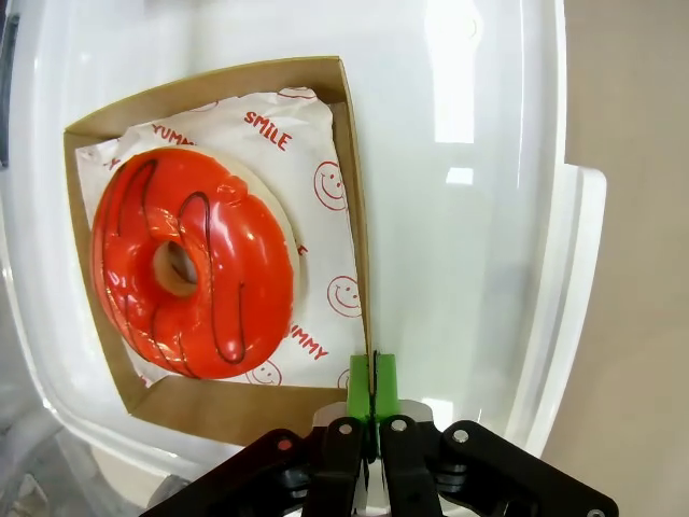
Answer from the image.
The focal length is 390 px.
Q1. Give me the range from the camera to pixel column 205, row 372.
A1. The distance between the lens and pixel column 205, row 372 is 0.14m.

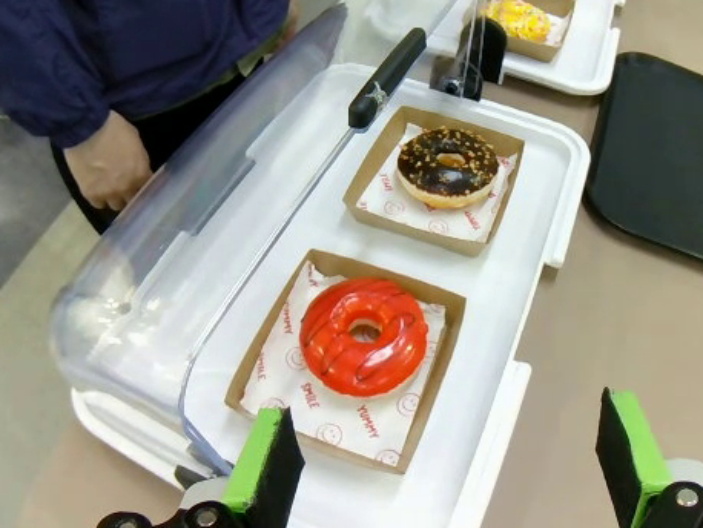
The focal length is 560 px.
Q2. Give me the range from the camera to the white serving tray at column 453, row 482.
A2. The distance between the lens and the white serving tray at column 453, row 482 is 0.35m.

